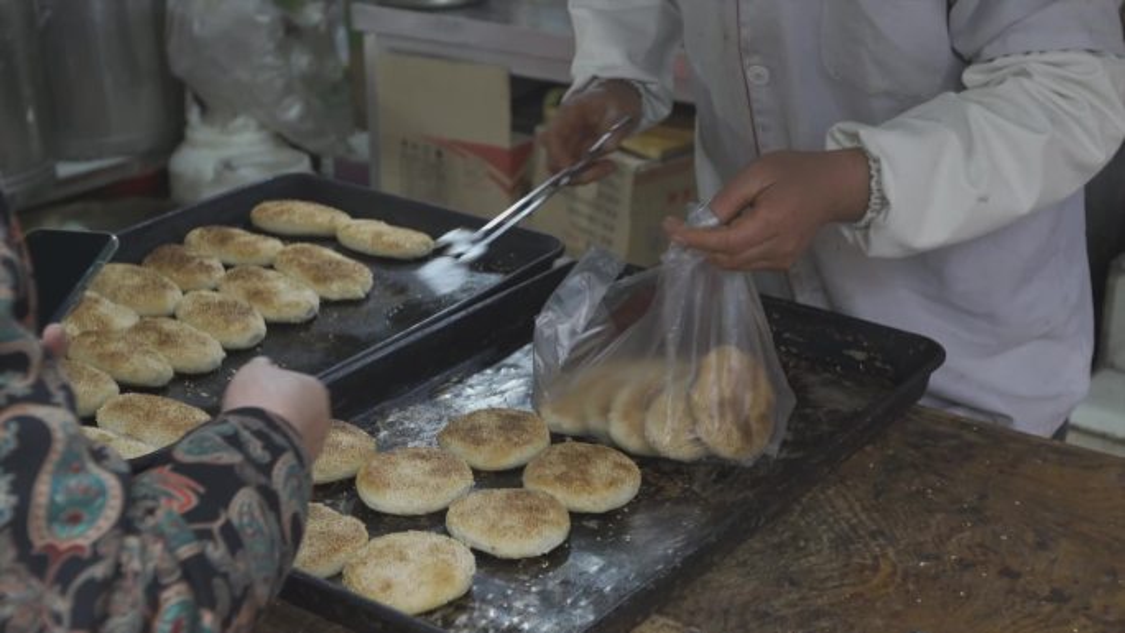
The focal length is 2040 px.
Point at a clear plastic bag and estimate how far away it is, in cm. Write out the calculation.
Pixel: (662, 360)
Opposite edges: (537, 321), (793, 400)
Apparent size = sqrt((793 - 537)^2 + (400 - 321)^2) = 268 px
Physical size ≈ 21.4 cm
Distance from the camera = focal length * physical size / apparent size = 2040 * 21.4 / 268 = 162.9 cm
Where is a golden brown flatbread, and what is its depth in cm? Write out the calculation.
Pixel: (412, 571)
Opposite edges: (344, 572), (476, 569)
Apparent size = sqrt((476 - 344)^2 + (572 - 569)^2) = 132 px
Physical size ≈ 9.2 cm
Distance from the camera = focal length * physical size / apparent size = 2040 * 9.2 / 132 = 142.2 cm
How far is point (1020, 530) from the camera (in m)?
1.472
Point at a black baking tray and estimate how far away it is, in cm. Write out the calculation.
Pixel: (344, 316)
Opposite edges: (114, 260), (561, 254)
Apparent size = sqrt((561 - 114)^2 + (260 - 254)^2) = 447 px
Physical size ≈ 40.4 cm
Distance from the camera = focal length * physical size / apparent size = 2040 * 40.4 / 447 = 184.4 cm
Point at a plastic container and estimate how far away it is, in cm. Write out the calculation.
Pixel: (227, 157)
Opposite edges: (168, 165), (305, 153)
Apparent size = sqrt((305 - 168)^2 + (165 - 153)^2) = 138 px
Physical size ≈ 18.1 cm
Distance from the camera = focal length * physical size / apparent size = 2040 * 18.1 / 138 = 267.6 cm
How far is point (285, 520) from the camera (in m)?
1.190
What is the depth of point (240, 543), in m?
1.164
